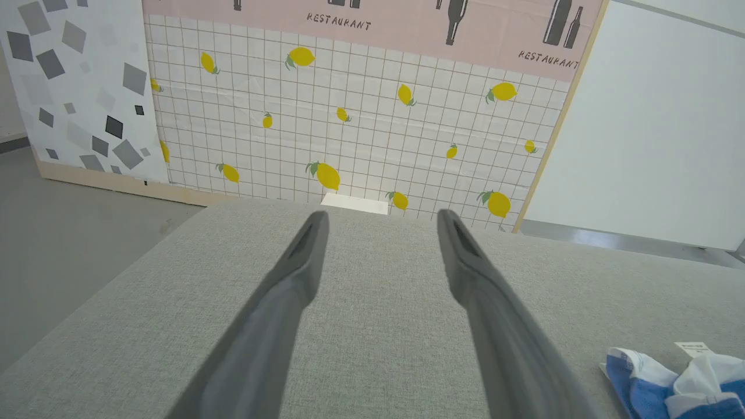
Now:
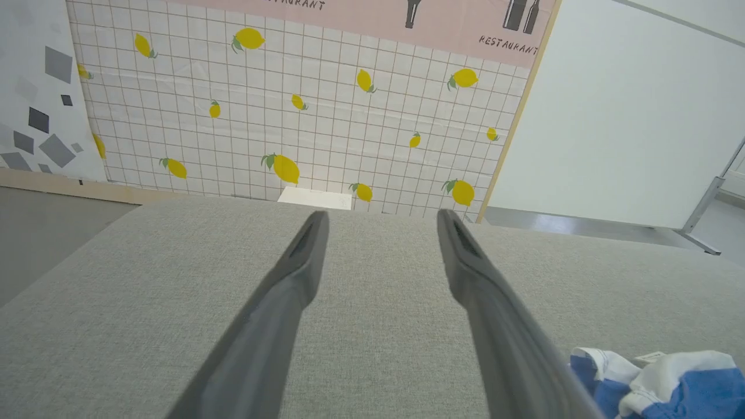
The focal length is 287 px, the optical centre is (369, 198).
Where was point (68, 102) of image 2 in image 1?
[141, 112]
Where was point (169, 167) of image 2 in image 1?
[223, 172]
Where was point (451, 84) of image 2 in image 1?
[490, 97]
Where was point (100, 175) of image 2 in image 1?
[163, 177]
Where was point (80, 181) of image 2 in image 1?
[145, 182]
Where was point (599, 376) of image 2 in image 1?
[635, 376]
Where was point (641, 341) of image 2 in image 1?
[676, 349]
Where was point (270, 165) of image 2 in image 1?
[313, 172]
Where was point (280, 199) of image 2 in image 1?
[321, 204]
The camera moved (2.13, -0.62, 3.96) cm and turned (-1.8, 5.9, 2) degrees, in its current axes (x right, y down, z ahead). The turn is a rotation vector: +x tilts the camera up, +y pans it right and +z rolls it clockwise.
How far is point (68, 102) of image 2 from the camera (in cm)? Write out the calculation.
Match in image 1: (141, 112)
Lens distortion: too large to triangulate
Depth by eye ≈ 77.6 cm
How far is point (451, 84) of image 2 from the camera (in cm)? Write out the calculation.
Match in image 1: (490, 97)
Lens distortion: small
Without the rotation = (490, 97) rotated by (1.8, -5.9, -2) degrees = (454, 87)
Disparity in x = 454 - 451 = 3 px, too small to triangulate
Depth by eye ≈ 80.4 cm
